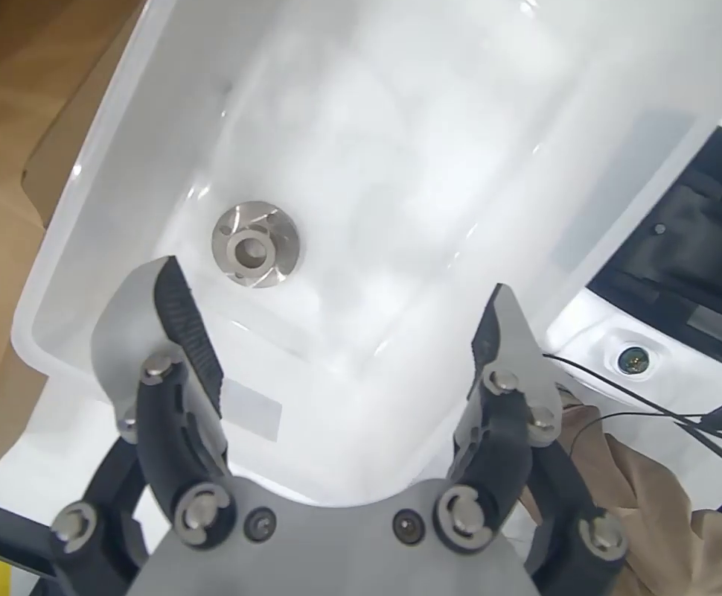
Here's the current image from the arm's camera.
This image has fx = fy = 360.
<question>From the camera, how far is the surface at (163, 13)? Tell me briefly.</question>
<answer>About 11.0 cm.</answer>
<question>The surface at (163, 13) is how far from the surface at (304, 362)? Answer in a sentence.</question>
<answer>I get 22.4 cm.</answer>
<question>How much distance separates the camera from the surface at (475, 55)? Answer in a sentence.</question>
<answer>I'd say 20.7 cm.</answer>
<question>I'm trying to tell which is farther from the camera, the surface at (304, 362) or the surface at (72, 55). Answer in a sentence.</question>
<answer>The surface at (304, 362) is further.</answer>
